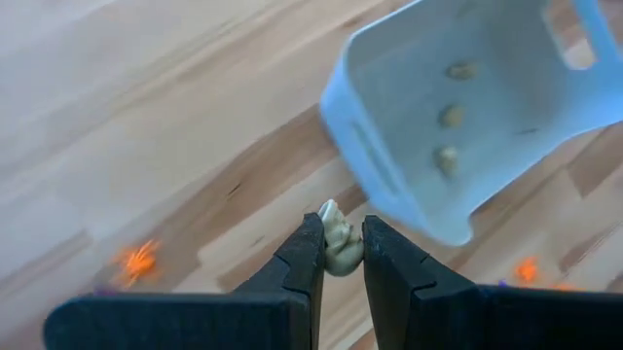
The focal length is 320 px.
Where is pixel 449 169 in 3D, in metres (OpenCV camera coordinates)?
(0.119, -0.007, 0.275)

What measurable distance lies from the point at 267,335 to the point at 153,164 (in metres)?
0.22

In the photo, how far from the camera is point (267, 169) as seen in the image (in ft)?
0.79

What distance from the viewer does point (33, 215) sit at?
20.4cm

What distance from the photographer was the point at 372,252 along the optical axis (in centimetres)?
8.3

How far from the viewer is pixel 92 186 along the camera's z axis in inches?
8.36

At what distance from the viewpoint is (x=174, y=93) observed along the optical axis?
0.742 ft

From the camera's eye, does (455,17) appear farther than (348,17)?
Yes

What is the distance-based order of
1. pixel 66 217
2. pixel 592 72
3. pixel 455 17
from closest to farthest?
pixel 66 217, pixel 592 72, pixel 455 17

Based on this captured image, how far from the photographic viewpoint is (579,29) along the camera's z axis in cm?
31.8

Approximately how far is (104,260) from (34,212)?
0.05 meters

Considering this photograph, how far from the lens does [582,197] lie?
313 mm

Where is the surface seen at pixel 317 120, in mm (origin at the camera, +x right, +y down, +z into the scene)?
(3, -46, 250)

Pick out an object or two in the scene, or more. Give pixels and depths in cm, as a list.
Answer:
- small pale whitish-beige trinket (340,233): 10.1 cm
- grey tray (458,116): 27.9 cm

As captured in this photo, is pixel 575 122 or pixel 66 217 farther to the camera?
pixel 575 122

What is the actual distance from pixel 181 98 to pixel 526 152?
296 millimetres

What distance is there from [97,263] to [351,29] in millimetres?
258

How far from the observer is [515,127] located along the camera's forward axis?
11.39 inches
